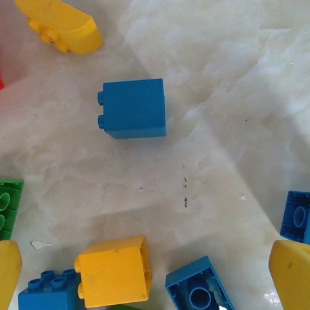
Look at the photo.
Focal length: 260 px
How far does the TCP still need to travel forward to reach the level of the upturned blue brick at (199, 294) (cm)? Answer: Looks like 3.6 cm.
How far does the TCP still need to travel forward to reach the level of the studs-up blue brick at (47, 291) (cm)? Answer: Looks like 3.7 cm.
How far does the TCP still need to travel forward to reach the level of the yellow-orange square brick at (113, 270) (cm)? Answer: Looks like 3.8 cm.
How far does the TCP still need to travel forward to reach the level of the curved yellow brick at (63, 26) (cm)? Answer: Looks like 12.3 cm.
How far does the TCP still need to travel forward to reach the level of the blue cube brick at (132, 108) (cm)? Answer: Looks like 8.8 cm.
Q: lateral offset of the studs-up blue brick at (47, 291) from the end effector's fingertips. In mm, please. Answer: About 61 mm to the left, I think.
